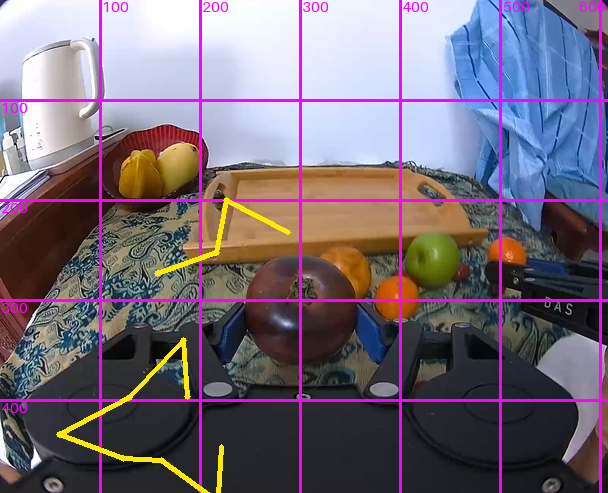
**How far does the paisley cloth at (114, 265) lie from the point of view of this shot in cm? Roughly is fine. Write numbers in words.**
thirty centimetres

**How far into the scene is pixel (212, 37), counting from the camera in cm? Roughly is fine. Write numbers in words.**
fifty-three centimetres

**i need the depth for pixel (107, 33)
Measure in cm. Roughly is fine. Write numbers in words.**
forty-six centimetres

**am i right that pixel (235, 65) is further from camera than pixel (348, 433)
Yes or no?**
yes

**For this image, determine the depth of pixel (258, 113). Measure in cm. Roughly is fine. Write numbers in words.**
sixty-five centimetres

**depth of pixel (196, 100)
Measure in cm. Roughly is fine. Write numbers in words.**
sixty-one centimetres

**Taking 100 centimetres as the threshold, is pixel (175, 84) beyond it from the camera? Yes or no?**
no

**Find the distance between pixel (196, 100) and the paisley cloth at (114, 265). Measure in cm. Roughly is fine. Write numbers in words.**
forty-nine centimetres

